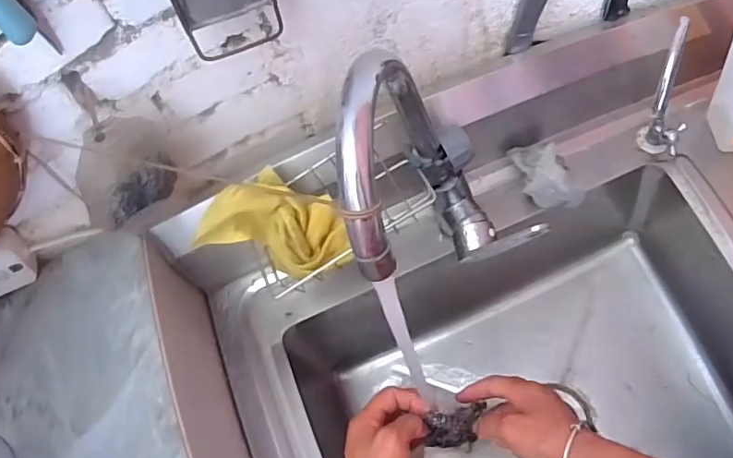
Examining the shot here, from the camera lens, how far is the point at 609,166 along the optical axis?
749 mm

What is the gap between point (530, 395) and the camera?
1.476 feet

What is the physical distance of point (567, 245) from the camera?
798 millimetres

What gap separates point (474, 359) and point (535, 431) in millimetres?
374

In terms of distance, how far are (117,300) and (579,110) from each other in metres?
0.60

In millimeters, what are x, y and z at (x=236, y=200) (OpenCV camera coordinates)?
(-124, -27, 529)

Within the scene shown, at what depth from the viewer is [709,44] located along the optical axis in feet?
2.15

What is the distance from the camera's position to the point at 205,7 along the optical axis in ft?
1.28

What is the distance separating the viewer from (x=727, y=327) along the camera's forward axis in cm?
62.7

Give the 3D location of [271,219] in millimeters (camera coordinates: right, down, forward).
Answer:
(-92, -9, 545)

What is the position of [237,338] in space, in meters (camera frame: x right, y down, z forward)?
(-0.158, 0.129, 0.665)

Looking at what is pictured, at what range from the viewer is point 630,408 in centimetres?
69.8

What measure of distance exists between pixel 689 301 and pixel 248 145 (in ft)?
2.04

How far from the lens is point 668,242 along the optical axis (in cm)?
70.6

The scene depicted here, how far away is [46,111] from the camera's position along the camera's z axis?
1.531ft
